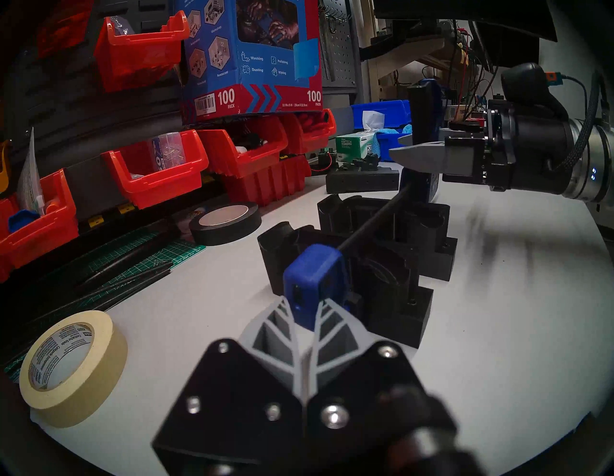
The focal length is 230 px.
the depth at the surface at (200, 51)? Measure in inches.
11.0 in
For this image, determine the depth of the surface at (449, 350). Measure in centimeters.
13.7 cm
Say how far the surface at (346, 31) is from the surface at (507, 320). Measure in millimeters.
915 mm
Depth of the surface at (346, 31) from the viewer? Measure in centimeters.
67.1 cm
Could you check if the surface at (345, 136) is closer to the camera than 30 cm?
No
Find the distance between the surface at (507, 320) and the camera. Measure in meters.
0.145 m
